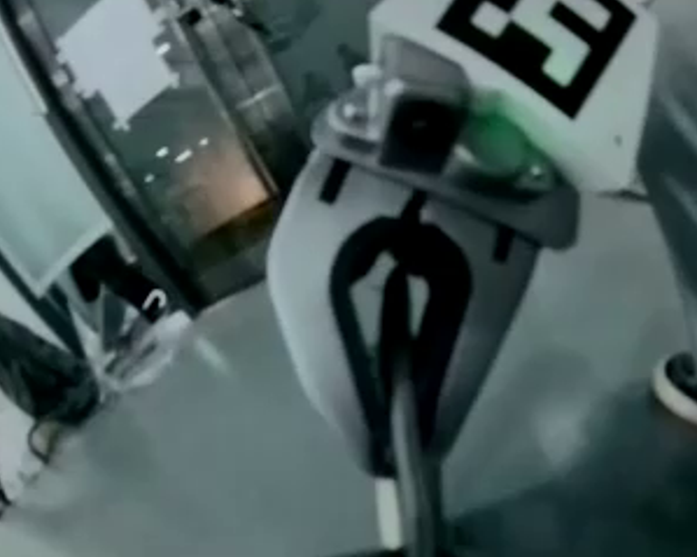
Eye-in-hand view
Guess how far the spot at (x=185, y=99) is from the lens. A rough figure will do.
1.5 m

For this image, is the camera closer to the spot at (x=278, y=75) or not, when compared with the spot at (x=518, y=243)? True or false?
false

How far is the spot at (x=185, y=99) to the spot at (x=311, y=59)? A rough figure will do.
0.6 m

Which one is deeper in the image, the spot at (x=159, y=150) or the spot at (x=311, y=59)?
the spot at (x=159, y=150)

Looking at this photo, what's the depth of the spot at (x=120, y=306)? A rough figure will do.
1.7 m

